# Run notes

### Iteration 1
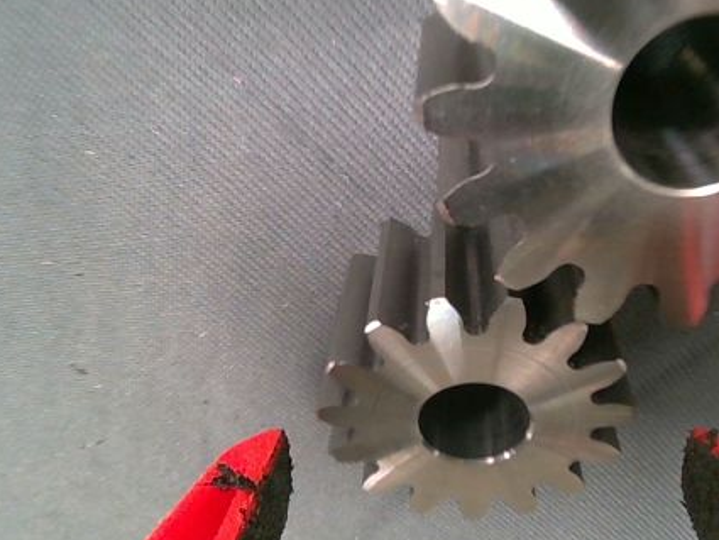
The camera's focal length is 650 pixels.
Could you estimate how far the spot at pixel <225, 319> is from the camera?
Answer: 11.2 centimeters

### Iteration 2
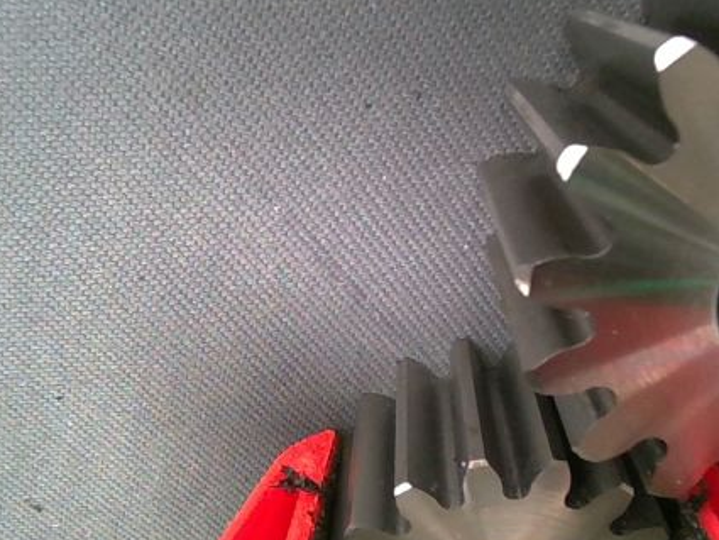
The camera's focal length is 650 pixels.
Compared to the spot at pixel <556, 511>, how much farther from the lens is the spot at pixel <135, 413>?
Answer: 2.9 centimeters
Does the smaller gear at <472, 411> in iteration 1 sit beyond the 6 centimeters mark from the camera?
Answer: Yes

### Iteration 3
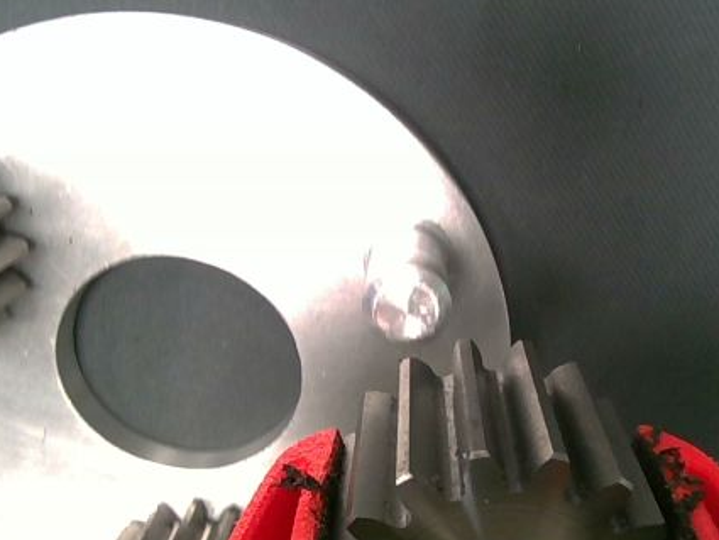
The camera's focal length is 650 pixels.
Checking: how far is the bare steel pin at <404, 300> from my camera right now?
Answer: 10.5 centimeters

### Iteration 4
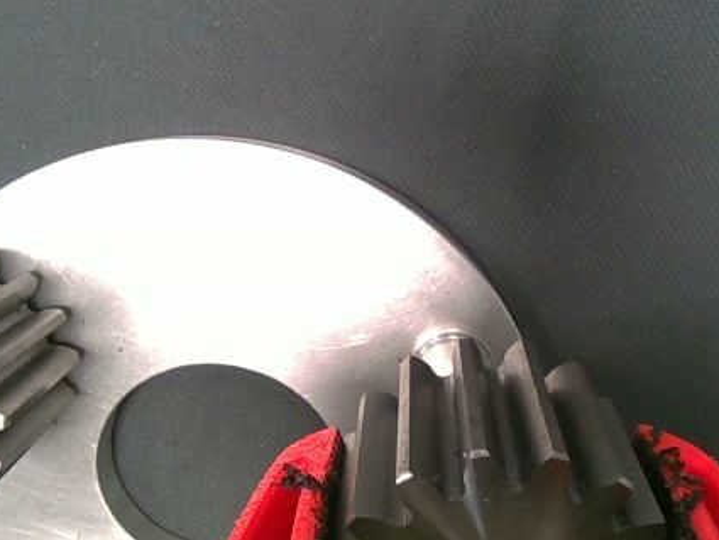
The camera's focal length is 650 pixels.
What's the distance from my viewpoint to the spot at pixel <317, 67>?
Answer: 12.3 centimeters

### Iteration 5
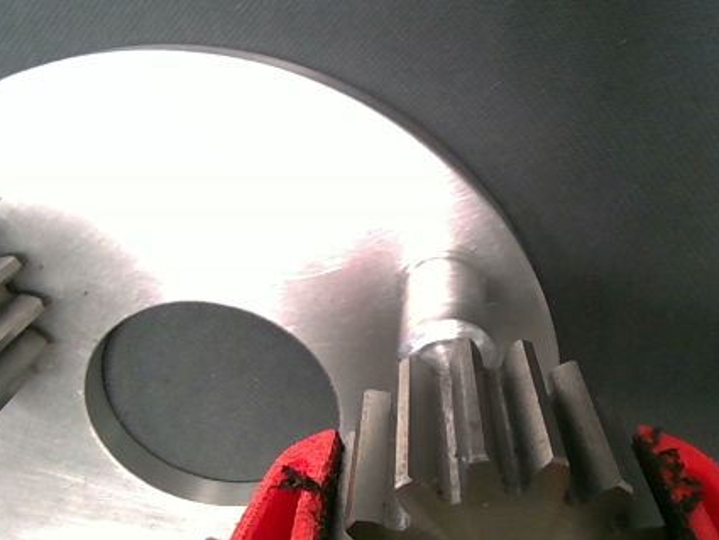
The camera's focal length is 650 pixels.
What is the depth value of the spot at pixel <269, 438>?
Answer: 14.8 centimeters
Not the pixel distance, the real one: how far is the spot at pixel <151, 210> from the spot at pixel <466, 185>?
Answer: 5.5 centimeters
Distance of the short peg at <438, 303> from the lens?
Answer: 10.4 centimeters
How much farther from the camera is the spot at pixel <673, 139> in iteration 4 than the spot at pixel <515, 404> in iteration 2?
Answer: 4.6 centimeters

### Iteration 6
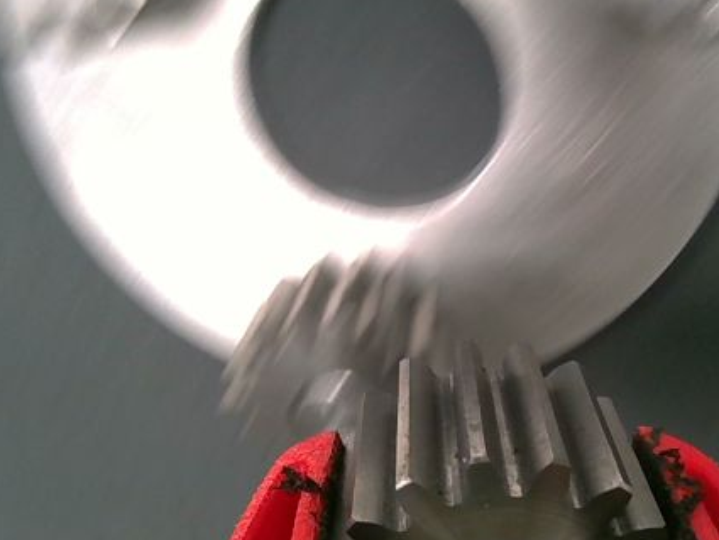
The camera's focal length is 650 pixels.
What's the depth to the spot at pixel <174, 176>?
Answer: 13.8 centimeters
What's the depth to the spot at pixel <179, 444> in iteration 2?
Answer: 10.0 centimeters
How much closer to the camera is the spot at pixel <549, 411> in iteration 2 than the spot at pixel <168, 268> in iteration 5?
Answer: 5.0 centimeters
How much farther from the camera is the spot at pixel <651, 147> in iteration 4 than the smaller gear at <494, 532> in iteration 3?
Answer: 5.1 centimeters
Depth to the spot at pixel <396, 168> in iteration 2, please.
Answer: 8.1 centimeters
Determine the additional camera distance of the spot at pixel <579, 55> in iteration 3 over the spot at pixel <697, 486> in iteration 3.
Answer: 4.9 centimeters
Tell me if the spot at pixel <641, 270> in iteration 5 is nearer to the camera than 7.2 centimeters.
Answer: No
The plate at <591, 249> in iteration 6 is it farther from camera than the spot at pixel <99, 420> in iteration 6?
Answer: No
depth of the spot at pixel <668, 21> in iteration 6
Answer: 10.7 centimeters
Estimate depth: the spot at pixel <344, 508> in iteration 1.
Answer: 13.6 centimeters
